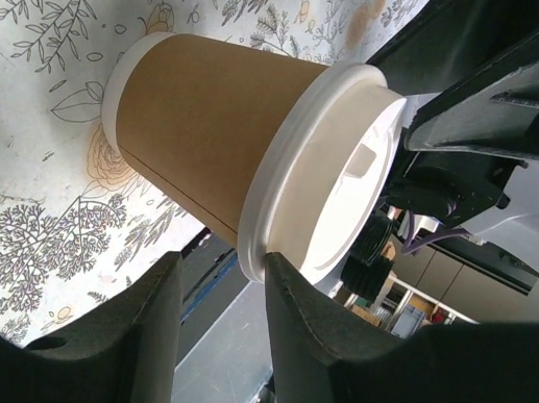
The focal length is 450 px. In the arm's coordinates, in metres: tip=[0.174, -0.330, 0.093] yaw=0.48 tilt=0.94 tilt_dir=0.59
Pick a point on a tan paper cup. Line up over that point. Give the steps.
Tan paper cup: at (258, 131)
Where the gripper would land: (224, 254)
Offset right in the picture ≈ 0.024 m
Offset up in the picture ≈ 0.034 m
Picture right, in the arm's axes = (cos(yaw), sin(yaw)) = (cos(0.48), sin(0.48)) = (0.887, 0.462)
Picture up, in the arm's axes = (-sin(yaw), cos(yaw)) = (-0.462, 0.887)
Move = offset right * picture right + offset up * picture up = 0.024 * (0.887, 0.462) + 0.034 * (-0.462, 0.887) = (0.006, 0.041) m
New position = tip + move = (0.174, -0.330) + (0.006, 0.041) = (0.180, -0.289) m
Distance to move = sqrt(0.006^2 + 0.041^2) = 0.041 m
Lined up before the move (within 0.02 m)? 0.041 >= 0.02, so no
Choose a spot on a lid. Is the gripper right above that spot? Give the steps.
Lid: at (322, 170)
Where the gripper would land: (224, 254)
Offset right in the picture ≈ 0.023 m
Offset up in the picture ≈ 0.031 m
Picture right, in the arm's axes = (cos(yaw), sin(yaw)) = (cos(0.48), sin(0.48)) = (0.887, 0.462)
Picture up, in the arm's axes = (-sin(yaw), cos(yaw)) = (-0.462, 0.887)
Move = offset right * picture right + offset up * picture up = 0.023 * (0.887, 0.462) + 0.031 * (-0.462, 0.887) = (0.006, 0.038) m
New position = tip + move = (0.174, -0.330) + (0.006, 0.038) = (0.180, -0.292) m
Distance to move = sqrt(0.006^2 + 0.038^2) = 0.038 m
Lined up (within 0.02 m)? 0.038 >= 0.02, so no
